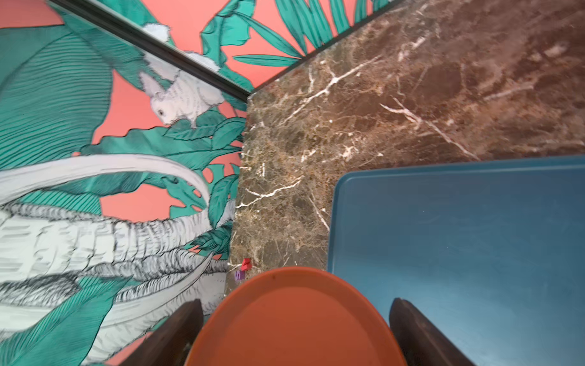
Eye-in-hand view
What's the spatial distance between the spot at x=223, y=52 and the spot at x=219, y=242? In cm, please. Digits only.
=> 52.6
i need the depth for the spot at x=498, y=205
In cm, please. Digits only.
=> 24.3
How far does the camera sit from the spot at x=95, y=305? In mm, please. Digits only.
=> 481
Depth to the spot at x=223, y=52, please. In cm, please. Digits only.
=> 60.1
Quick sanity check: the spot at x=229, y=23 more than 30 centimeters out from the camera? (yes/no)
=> Yes
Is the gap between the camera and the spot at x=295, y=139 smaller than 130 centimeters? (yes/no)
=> Yes
